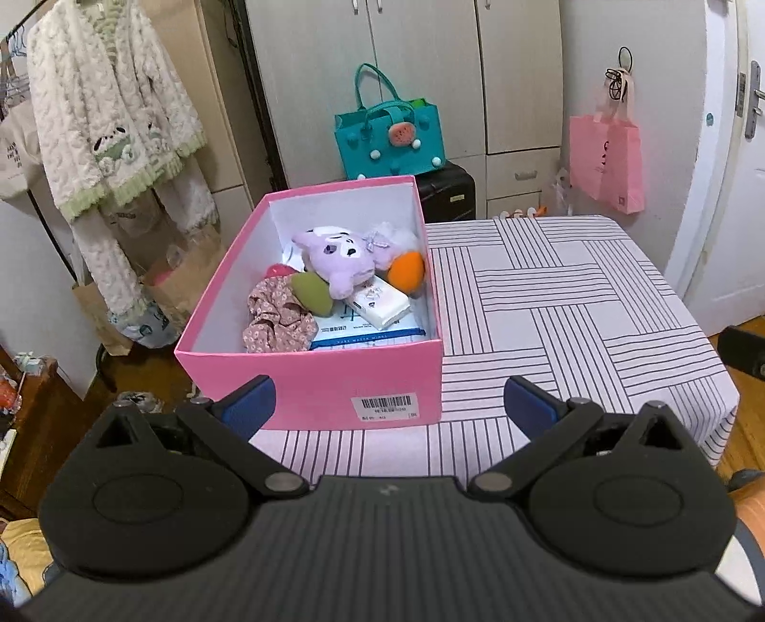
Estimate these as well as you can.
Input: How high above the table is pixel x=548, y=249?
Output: Its height is 0.0 cm.
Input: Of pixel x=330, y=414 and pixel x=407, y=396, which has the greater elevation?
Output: It's pixel x=407, y=396.
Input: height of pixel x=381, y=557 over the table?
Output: Its height is 22.7 cm.
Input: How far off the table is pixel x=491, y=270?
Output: It's 0.0 cm up.
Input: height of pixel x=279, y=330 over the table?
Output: Its height is 3.3 cm.
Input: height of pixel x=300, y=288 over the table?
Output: It's 6.0 cm up.
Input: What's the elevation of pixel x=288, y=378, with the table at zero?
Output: Its height is 8.5 cm.
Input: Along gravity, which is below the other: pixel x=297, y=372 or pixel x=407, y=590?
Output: Pixel x=297, y=372 is lower.
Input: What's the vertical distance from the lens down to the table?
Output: It's 28.0 cm up.
